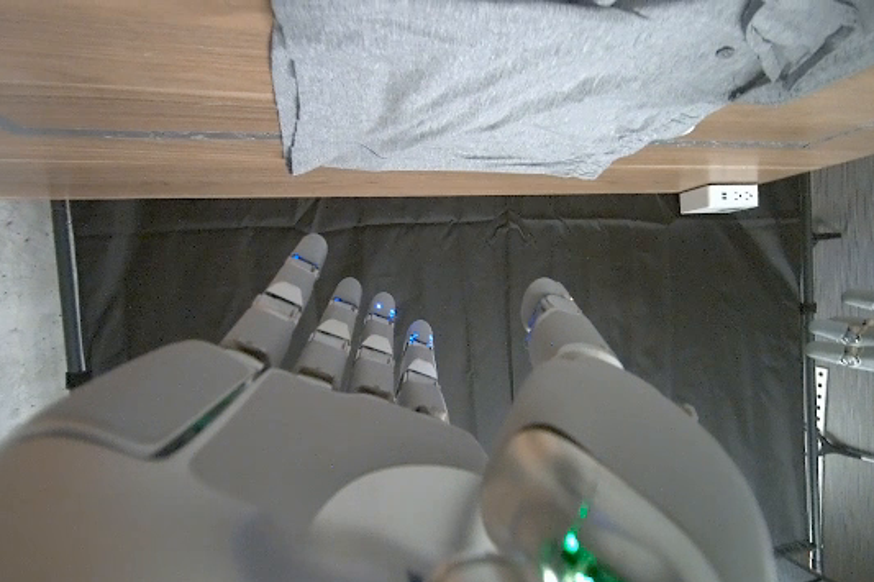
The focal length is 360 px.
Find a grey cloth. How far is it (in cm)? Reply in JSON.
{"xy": [430, 84], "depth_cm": 28.7}
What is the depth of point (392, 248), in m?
0.688
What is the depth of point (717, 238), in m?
0.859
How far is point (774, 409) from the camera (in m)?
0.889
